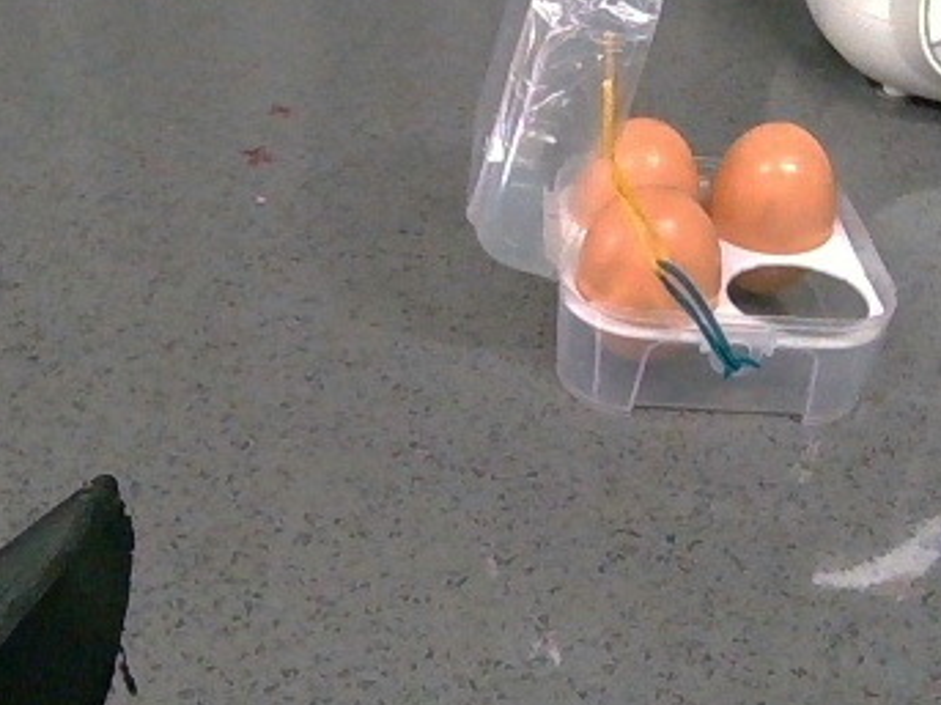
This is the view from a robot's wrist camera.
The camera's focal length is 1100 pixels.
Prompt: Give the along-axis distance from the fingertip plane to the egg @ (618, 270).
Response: 19.9 cm

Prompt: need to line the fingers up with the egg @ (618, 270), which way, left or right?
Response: right

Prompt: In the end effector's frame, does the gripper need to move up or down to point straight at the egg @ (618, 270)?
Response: down

